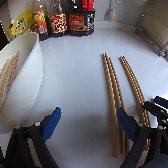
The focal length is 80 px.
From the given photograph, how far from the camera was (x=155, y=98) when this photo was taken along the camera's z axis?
0.127 meters

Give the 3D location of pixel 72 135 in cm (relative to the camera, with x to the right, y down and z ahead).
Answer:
(-2.0, 8.4, 10.9)

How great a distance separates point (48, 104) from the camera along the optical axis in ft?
0.449

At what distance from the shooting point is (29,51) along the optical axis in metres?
0.189

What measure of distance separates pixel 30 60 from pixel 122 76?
182 millimetres

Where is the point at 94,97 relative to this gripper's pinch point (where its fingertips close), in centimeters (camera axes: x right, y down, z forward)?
(1.0, -1.4, 1.3)

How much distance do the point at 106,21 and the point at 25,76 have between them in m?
0.403

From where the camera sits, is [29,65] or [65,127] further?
[65,127]

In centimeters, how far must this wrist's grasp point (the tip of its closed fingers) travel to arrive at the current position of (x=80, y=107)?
1.6

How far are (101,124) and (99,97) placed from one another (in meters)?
0.049

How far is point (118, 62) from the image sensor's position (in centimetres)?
18.8

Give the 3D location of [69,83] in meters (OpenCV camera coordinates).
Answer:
(-0.029, -0.001, 0.159)

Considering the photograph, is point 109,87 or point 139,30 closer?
point 109,87

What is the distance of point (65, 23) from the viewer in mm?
228

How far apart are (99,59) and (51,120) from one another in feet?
0.560

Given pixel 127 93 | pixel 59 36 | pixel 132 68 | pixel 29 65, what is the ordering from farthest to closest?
pixel 59 36, pixel 132 68, pixel 127 93, pixel 29 65

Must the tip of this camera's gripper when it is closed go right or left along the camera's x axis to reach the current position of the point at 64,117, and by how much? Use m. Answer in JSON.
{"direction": "left", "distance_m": 0.042}

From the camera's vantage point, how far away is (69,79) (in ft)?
0.535

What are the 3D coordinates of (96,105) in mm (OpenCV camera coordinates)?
(22, 38, 135)

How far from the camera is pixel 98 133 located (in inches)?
4.33

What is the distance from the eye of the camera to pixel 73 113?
129 millimetres

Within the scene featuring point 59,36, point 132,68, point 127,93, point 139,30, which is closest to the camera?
point 127,93

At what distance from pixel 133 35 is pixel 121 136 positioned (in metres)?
0.455

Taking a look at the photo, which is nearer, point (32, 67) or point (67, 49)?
point (32, 67)

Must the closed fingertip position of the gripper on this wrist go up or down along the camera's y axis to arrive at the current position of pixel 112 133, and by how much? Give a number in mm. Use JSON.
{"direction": "down", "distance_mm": 44}

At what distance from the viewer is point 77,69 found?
0.177 m
